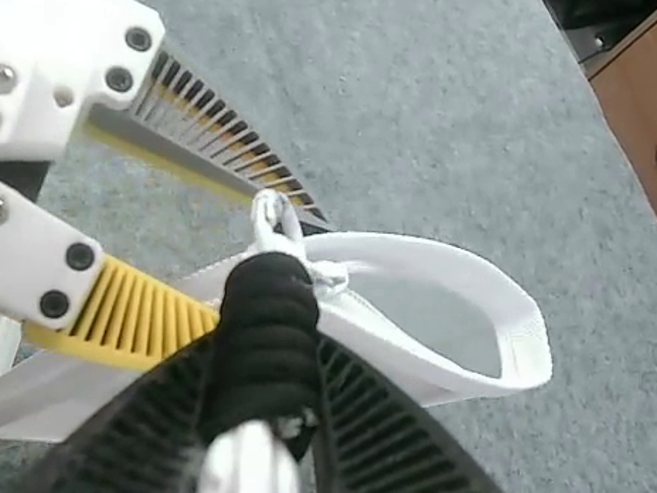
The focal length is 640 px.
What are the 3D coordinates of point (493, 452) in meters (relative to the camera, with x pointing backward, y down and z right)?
(-0.415, 0.131, 0.104)

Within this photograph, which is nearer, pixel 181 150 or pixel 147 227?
pixel 181 150

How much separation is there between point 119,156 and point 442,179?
0.234 m

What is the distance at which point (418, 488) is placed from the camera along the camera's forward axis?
0.292 feet

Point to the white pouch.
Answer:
(429, 316)

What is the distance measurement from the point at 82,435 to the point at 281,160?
0.305ft

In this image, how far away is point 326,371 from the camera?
4.51 inches

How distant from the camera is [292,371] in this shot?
0.351 feet

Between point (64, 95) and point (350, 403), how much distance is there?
0.273ft

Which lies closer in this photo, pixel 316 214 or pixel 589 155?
pixel 316 214

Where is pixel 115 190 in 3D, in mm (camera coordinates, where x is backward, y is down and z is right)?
(-394, -35, -132)

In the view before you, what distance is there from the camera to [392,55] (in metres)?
0.518

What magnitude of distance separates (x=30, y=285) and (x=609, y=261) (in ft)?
1.566

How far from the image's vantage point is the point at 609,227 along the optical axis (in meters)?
0.528

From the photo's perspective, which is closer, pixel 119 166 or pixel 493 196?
pixel 119 166

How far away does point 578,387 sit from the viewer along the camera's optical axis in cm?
45.8

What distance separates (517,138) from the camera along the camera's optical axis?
0.532m

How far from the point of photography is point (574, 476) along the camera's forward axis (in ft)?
1.408
